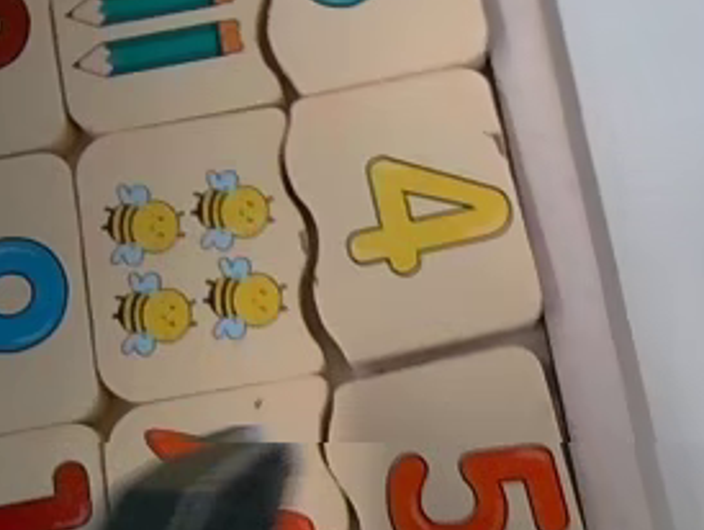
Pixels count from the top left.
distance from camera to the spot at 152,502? 8.3 cm.
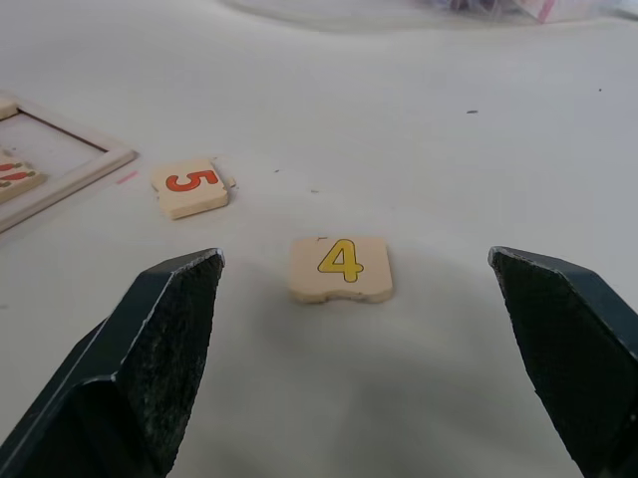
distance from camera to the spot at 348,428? 9.9 cm.
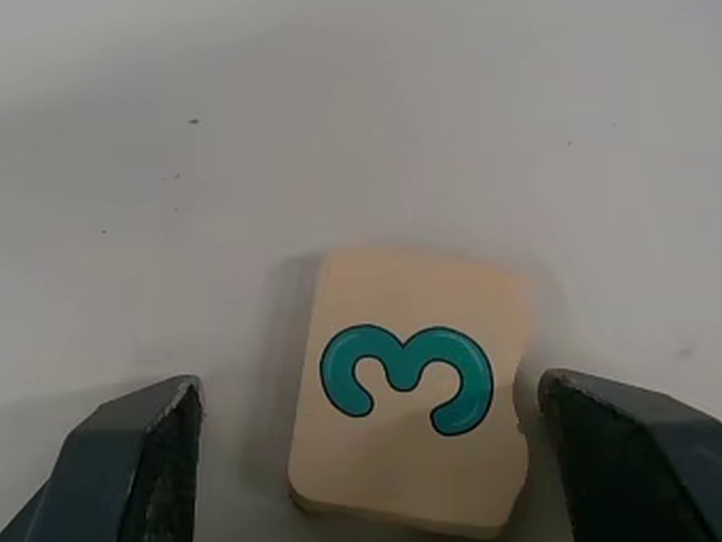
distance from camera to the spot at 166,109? 12.9 cm.
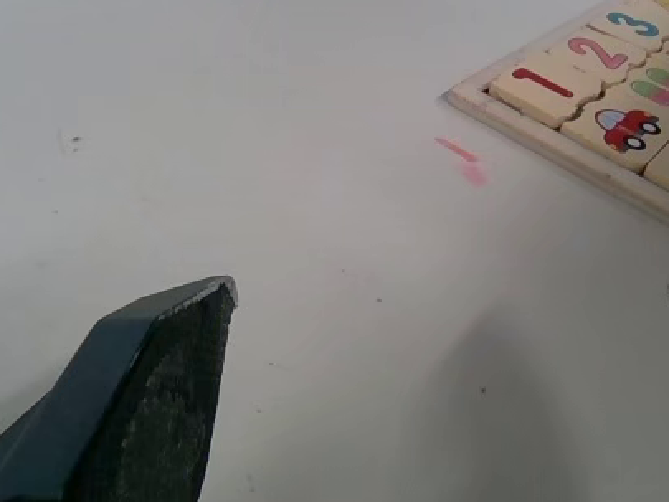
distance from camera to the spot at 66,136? 17.1 cm.
